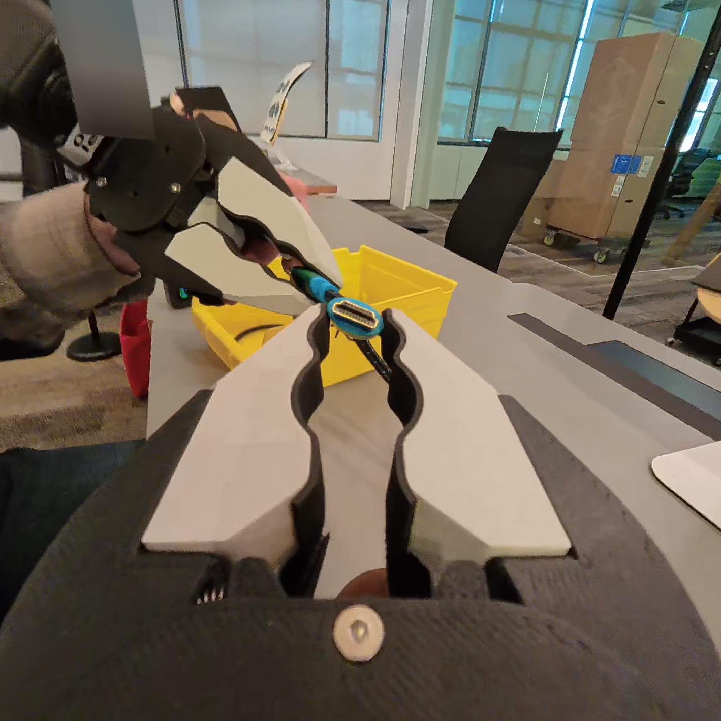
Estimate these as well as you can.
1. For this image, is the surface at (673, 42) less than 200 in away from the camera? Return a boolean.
true
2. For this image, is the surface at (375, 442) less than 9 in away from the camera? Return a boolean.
false
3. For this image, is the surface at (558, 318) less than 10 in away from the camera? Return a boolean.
false
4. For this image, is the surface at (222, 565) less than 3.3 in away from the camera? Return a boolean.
true
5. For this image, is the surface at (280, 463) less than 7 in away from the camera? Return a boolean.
true
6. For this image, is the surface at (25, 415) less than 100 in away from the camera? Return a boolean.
true
